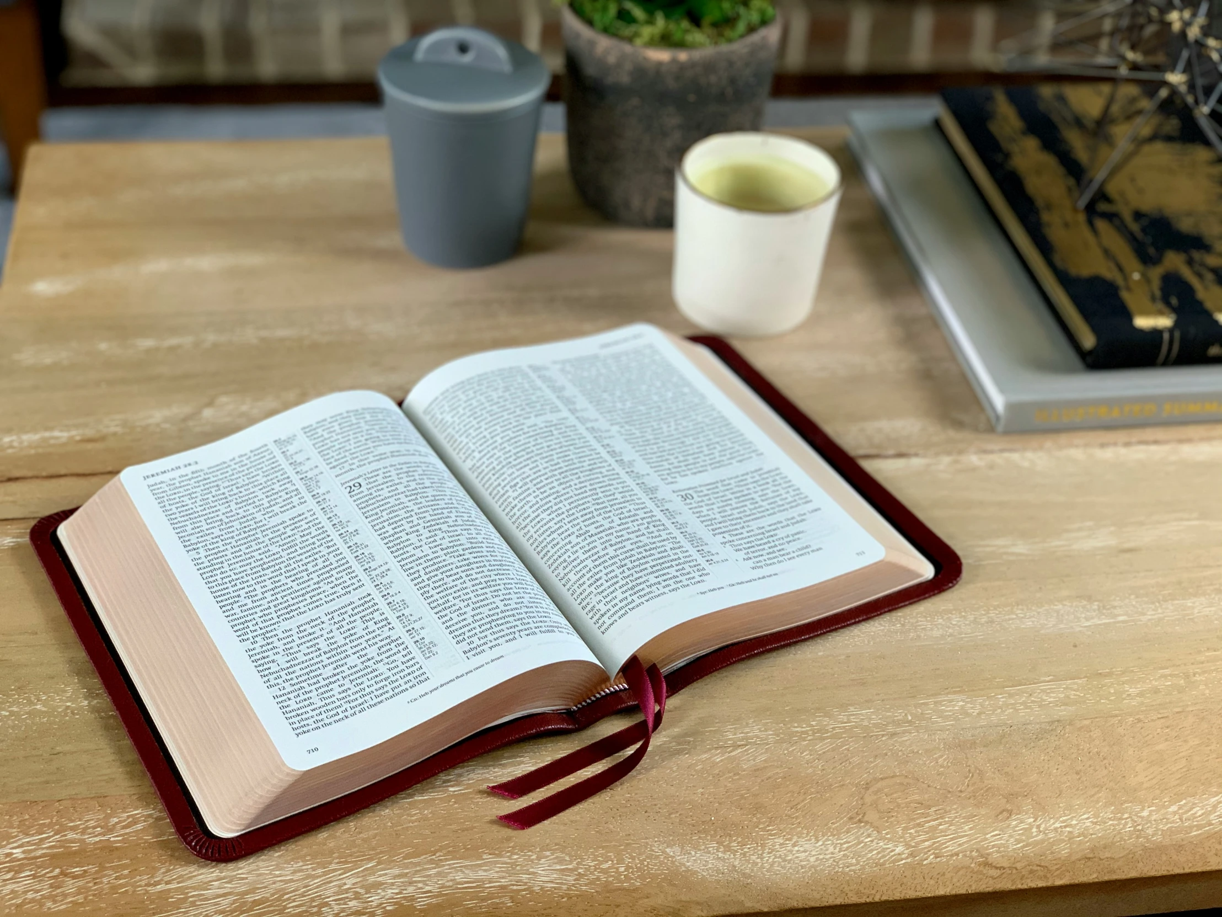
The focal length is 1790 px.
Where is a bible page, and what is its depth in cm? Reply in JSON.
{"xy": [632, 485], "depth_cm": 71.7}
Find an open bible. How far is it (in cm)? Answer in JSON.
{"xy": [459, 564], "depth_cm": 66.7}
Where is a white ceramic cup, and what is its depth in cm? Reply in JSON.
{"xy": [749, 244], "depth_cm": 80.5}
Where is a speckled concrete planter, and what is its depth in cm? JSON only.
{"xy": [654, 111], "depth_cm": 86.7}
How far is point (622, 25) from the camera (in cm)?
86.9
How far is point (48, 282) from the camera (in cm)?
84.7
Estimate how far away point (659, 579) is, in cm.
67.4
